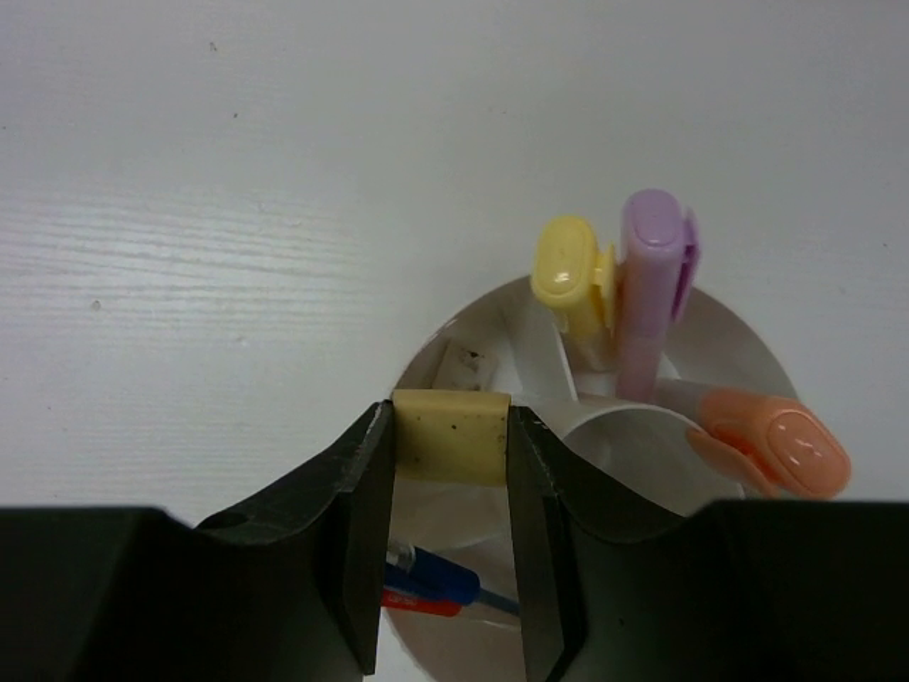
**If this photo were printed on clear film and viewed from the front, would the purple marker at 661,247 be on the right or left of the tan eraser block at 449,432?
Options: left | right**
right

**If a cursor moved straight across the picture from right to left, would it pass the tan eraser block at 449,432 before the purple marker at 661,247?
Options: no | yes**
no

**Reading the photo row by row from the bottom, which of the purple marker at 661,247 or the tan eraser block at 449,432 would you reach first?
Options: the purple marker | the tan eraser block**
the tan eraser block

